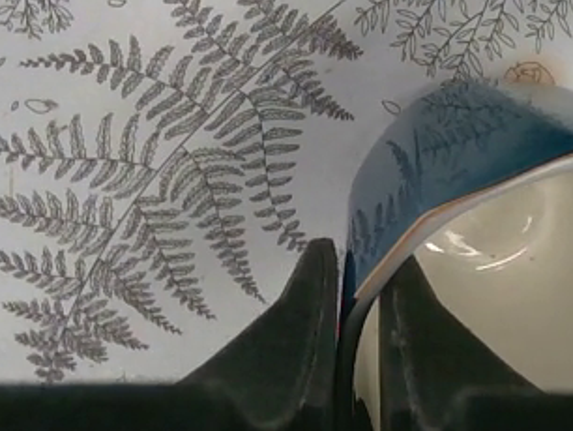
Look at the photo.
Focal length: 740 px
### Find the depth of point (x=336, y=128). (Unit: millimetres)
Approx. 218 mm

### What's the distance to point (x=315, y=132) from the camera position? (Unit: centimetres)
Approx. 21.9 cm

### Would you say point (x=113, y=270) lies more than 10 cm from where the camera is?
Yes

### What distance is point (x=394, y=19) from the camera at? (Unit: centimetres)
Approx. 20.4 cm

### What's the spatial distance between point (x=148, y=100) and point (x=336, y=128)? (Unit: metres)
Approx. 0.056 m

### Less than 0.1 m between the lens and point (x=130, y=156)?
No

